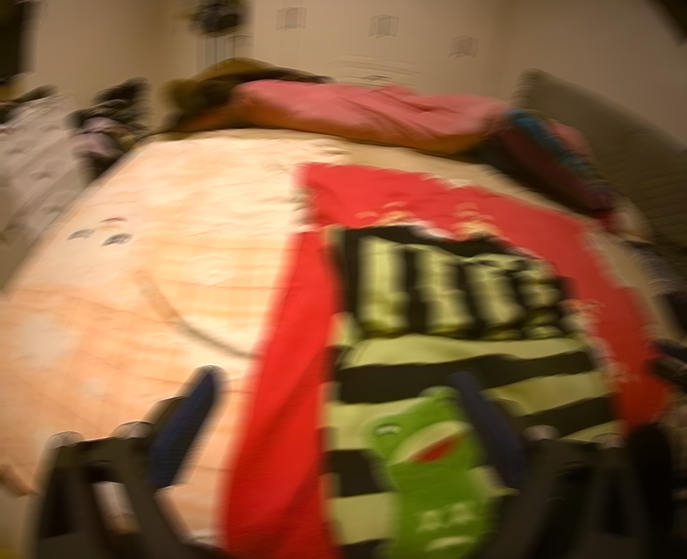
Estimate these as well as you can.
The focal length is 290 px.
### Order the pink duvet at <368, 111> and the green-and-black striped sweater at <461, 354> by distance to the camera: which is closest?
the green-and-black striped sweater

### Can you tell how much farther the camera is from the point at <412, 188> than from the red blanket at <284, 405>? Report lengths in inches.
14.1 inches

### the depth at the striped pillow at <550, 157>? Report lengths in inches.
27.8 inches

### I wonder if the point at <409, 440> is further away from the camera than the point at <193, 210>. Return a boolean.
false

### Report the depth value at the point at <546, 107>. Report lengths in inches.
53.4 inches

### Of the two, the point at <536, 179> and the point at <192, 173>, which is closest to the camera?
the point at <192, 173>

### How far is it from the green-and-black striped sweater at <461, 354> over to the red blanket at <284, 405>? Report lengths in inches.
8.0 inches

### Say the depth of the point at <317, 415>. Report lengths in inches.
9.2 inches

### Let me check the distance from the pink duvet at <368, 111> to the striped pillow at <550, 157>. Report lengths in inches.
24.8 inches

